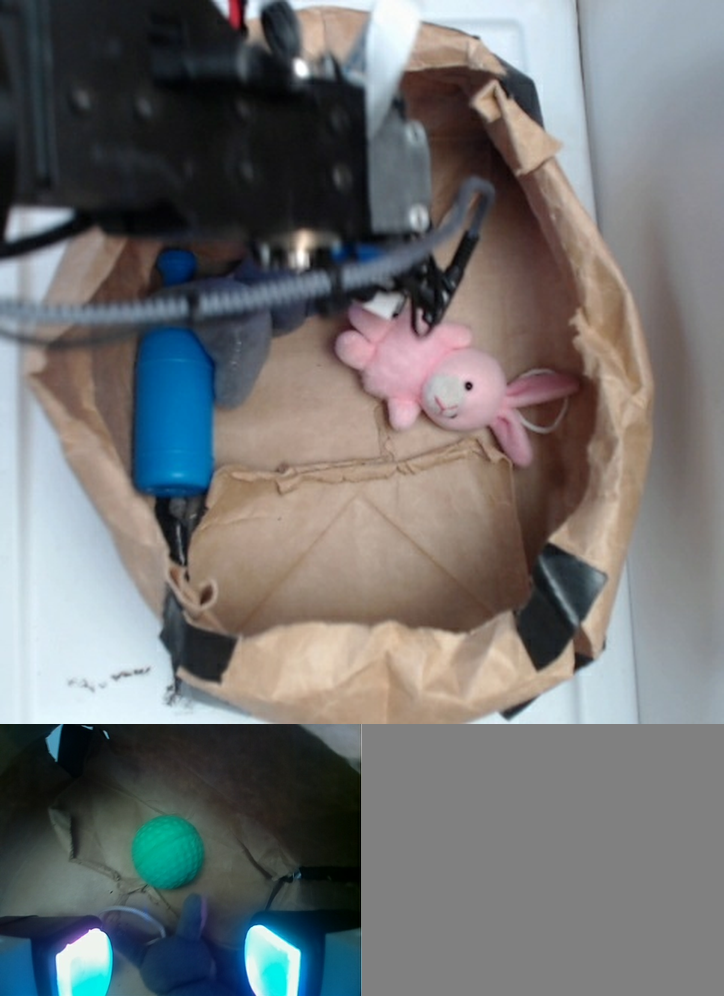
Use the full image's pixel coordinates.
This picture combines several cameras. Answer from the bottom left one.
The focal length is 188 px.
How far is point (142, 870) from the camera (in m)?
0.098
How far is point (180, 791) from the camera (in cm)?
12.0
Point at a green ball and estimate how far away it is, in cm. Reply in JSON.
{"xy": [168, 852], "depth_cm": 9.0}
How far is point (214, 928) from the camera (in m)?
0.116
